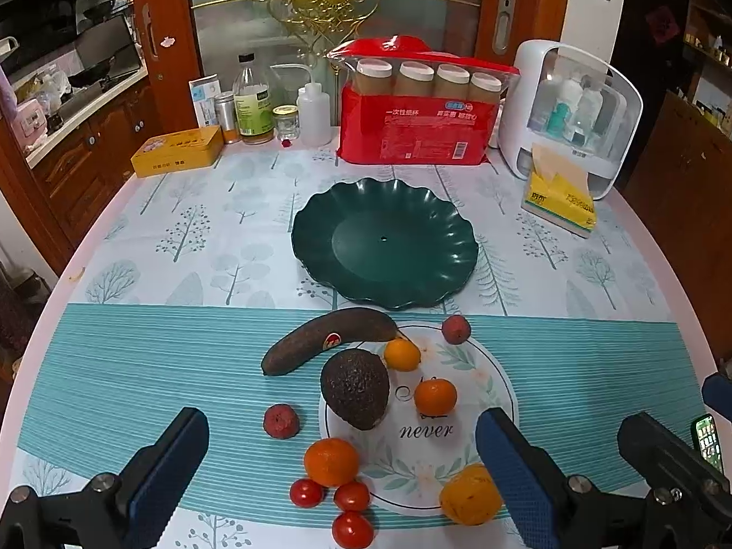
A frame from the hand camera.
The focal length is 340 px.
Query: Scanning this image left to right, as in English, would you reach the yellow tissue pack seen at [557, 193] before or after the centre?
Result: after
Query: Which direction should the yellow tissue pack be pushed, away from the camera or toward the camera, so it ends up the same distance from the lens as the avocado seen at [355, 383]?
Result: toward the camera
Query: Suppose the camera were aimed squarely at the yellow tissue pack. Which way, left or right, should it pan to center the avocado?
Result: left
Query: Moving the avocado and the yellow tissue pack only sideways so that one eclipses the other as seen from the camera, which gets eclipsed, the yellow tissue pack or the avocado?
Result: the yellow tissue pack
